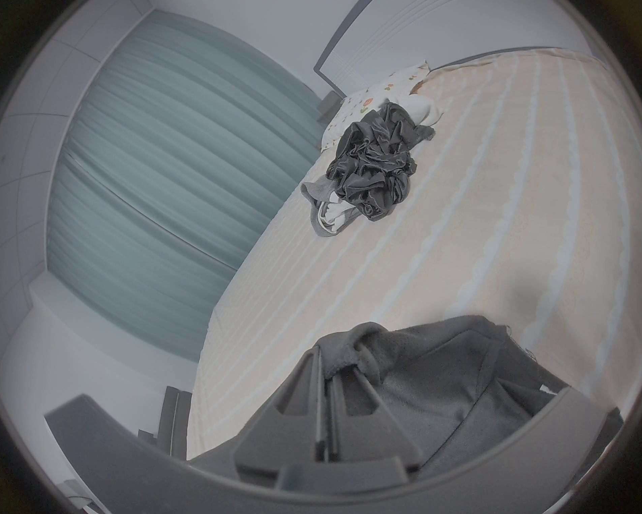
**which one is more distant point (399,205) or point (254,102)
Tell me briefly.**
I'd go with point (254,102).

**Work out whether point (175,183) or point (371,253) is the more distant one. Tell me briefly.**
Point (175,183) is deeper.

**Seen from the camera, which is farther off, point (279,208) or point (393,276)? Tell me briefly.**
Point (279,208) sits farther back.

